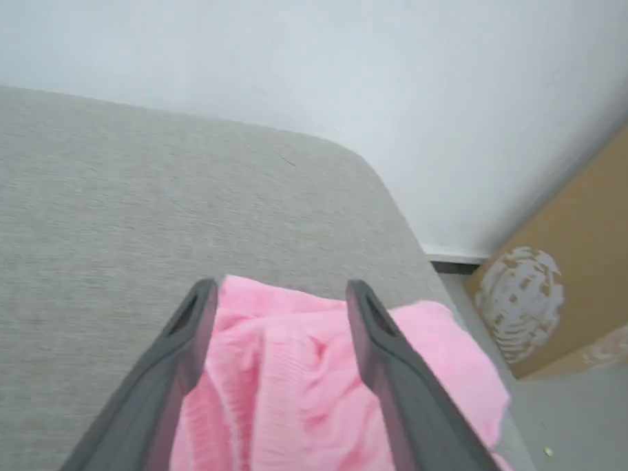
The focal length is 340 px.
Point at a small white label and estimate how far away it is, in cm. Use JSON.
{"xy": [518, 298], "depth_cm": 73.8}
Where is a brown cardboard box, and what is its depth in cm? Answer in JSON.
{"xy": [598, 290], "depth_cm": 59.3}
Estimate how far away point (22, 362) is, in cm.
15.6
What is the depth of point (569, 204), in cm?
65.1
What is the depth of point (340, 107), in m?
0.510
